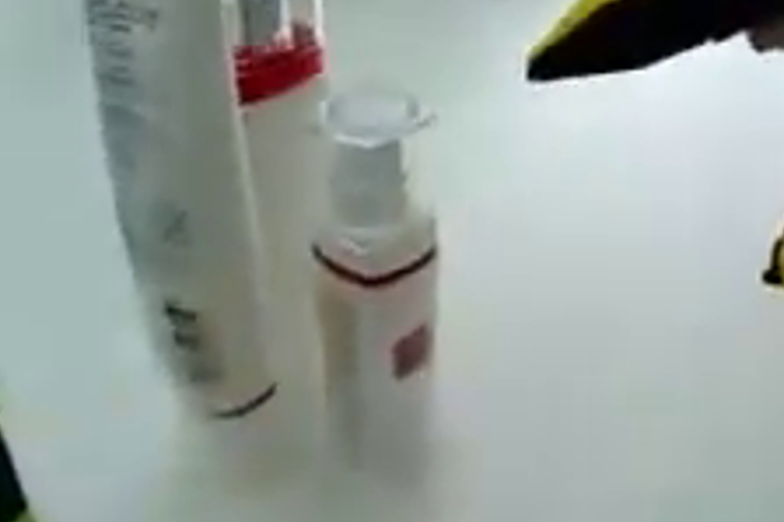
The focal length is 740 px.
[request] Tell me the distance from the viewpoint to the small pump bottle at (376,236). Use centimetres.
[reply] Around 19.0 cm.
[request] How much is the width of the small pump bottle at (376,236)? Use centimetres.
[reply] About 3.2 cm across.
